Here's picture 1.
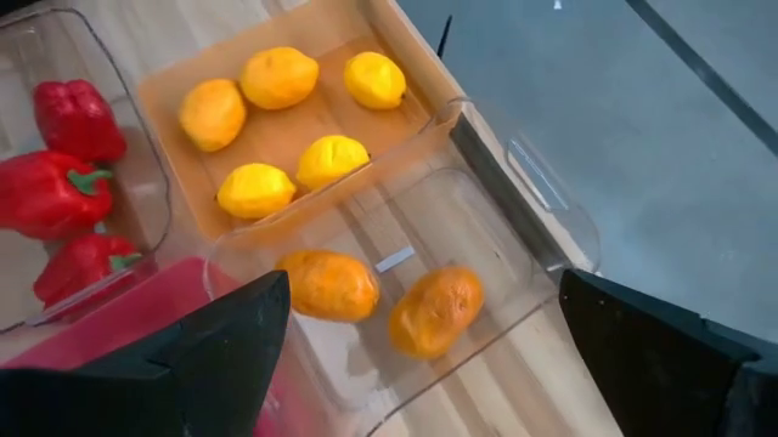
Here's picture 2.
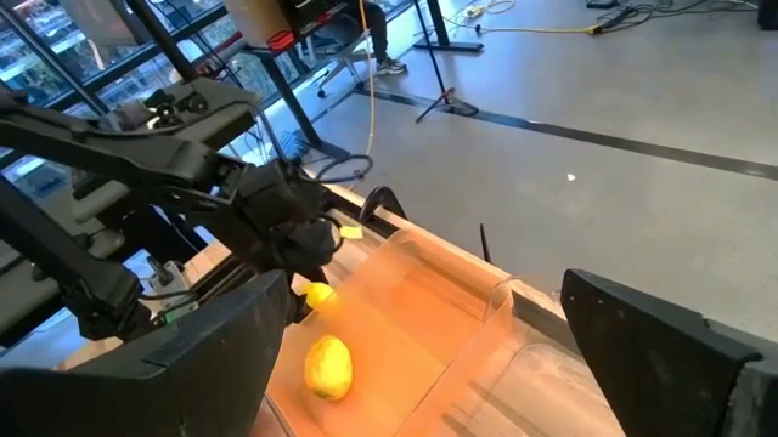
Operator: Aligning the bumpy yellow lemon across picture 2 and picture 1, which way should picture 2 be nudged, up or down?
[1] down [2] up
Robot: [2]
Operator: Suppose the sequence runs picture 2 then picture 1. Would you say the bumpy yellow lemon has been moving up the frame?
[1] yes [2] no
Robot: [1]
